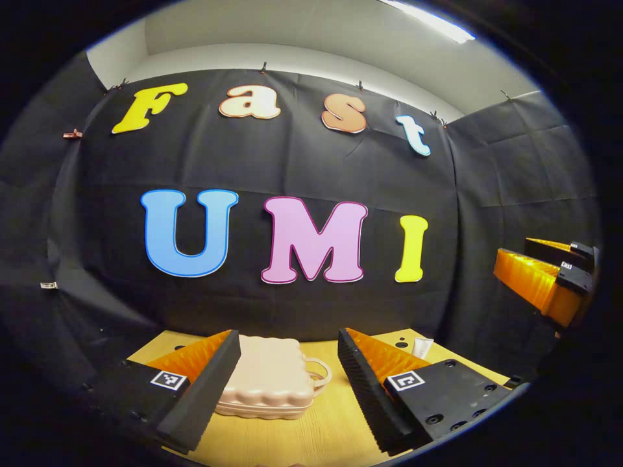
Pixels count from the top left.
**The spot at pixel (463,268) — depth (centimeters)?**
85 centimeters.

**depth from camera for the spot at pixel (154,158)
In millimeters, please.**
523 millimeters.

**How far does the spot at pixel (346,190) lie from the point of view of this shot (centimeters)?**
73 centimeters.

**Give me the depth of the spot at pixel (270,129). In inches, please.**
26 inches.

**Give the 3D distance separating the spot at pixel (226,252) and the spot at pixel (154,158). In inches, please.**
18 inches.

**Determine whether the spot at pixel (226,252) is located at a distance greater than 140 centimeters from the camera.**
No.

